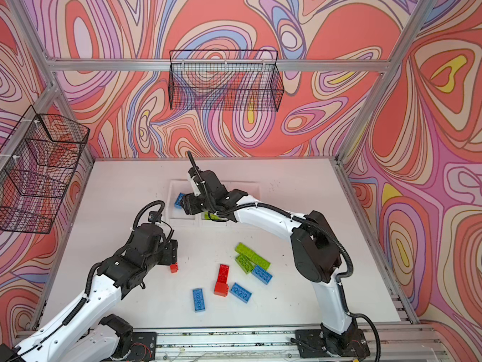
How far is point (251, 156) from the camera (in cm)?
128.3
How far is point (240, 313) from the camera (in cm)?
81.3
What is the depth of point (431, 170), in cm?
77.0
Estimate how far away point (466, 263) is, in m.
0.674
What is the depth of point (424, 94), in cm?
80.5
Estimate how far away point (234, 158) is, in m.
1.278
